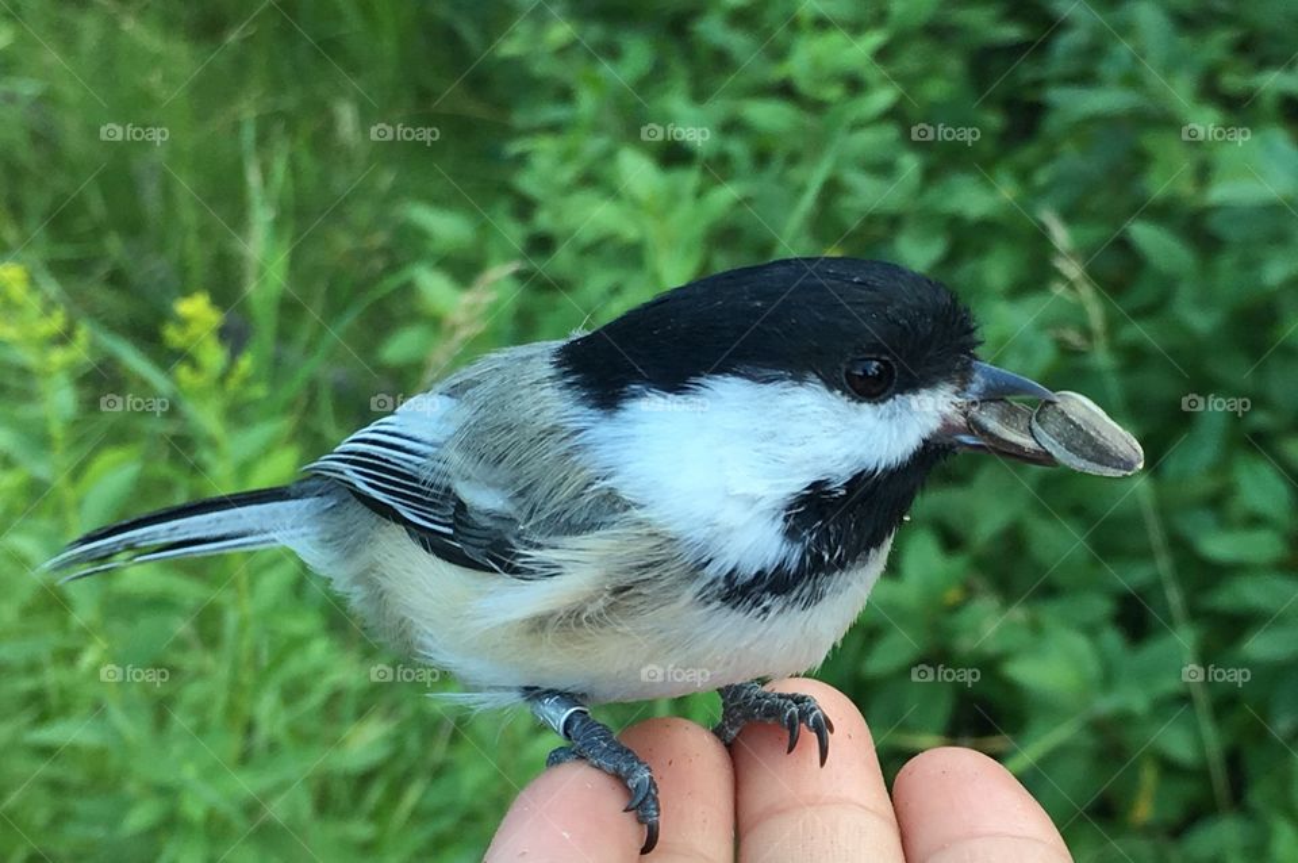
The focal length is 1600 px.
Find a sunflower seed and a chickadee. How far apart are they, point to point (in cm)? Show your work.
Sunflower seed: pixel (1085, 437), depth ≈ 16.1 cm
Chickadee: pixel (636, 495), depth ≈ 16.2 cm
Difference in the image plane ≈ 4.6 cm
Depth difference = 16.2 − 16.1 = 0.1 cm
Distance = √(difference in the image plane² + depth difference²) = √(4.6² + 0.1²) = 4.6 cm
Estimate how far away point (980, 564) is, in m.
0.230
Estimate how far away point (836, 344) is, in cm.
15.3
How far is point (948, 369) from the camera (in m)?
0.161
